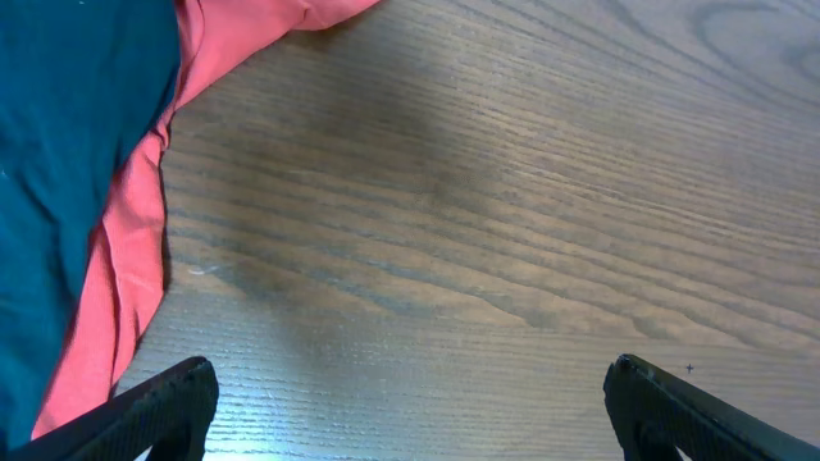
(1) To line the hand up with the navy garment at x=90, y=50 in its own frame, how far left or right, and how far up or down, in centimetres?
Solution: Left by 13.4 cm, up by 6.4 cm.
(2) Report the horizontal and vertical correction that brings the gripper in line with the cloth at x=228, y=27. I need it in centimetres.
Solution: Left by 9.4 cm, up by 7.3 cm.
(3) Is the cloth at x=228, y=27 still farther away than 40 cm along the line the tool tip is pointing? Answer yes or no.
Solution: No.
